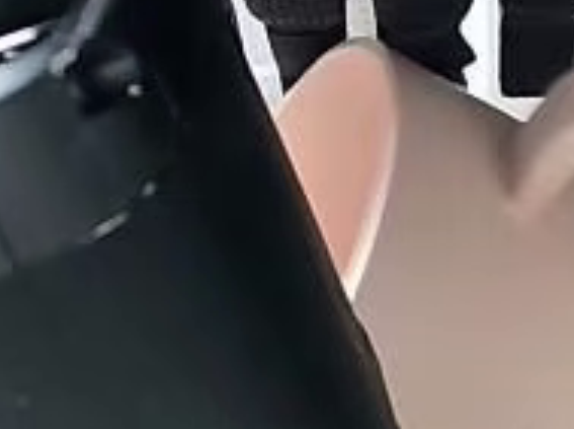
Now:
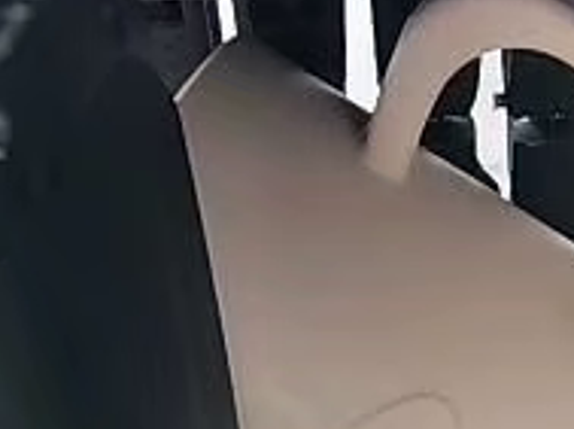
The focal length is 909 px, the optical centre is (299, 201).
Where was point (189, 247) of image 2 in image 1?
moved
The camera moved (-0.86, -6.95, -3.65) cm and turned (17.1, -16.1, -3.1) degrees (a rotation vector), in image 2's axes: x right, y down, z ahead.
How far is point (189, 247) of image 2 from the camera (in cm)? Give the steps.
In image 1: it moved, so can't triangulate
Estimated depth ≈ 7.7 cm
